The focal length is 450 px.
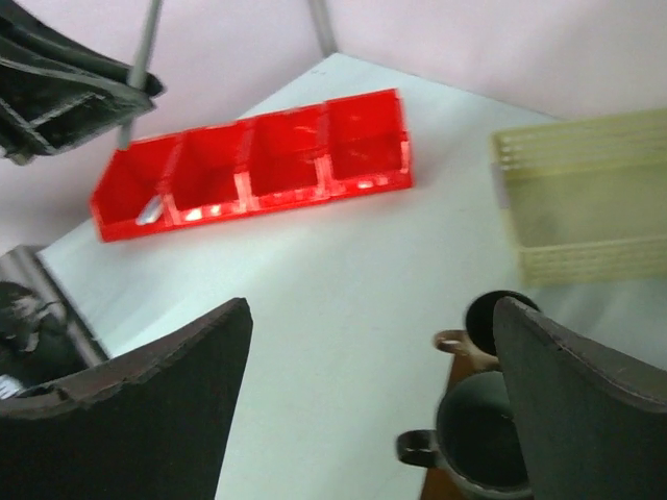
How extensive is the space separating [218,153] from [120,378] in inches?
29.43

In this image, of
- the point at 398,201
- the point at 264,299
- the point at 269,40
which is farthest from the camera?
the point at 269,40

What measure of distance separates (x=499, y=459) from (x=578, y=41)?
573 mm

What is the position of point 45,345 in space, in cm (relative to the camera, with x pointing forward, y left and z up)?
(55.5, 33.8, -11.3)

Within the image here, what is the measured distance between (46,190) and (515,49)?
0.811m

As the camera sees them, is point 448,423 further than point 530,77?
No

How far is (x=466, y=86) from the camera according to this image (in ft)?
2.666

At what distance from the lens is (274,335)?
0.556 metres

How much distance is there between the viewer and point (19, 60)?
11.25 inches

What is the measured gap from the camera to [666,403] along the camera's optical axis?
0.059 metres

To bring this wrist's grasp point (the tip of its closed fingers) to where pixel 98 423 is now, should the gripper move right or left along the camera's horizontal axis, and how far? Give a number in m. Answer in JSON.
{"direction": "left", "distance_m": 0.048}

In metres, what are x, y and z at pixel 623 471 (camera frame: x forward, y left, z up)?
(0.069, -0.047, -0.036)

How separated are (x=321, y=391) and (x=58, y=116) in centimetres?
34.7

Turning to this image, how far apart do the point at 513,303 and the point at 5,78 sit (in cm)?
32.8

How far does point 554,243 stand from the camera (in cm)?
52.7

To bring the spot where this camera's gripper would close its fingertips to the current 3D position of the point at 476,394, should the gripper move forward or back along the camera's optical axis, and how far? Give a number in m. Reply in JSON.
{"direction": "forward", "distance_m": 0.204}

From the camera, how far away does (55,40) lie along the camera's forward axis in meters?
0.305

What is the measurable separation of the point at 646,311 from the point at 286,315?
0.411 m

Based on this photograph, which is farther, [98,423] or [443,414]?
[443,414]

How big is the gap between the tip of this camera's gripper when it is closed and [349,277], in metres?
0.435

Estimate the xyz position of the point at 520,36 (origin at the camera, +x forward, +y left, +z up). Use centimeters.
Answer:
(66.6, -28.8, 32.9)

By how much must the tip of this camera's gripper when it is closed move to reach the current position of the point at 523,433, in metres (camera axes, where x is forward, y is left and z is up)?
(-0.032, -0.039, -0.032)

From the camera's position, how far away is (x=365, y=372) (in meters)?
0.493

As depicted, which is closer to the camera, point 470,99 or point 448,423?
point 448,423

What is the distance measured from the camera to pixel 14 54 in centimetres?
28.7

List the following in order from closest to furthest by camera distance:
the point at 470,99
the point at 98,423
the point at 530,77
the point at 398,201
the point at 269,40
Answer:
the point at 98,423 → the point at 398,201 → the point at 530,77 → the point at 470,99 → the point at 269,40

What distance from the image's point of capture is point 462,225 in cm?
58.8
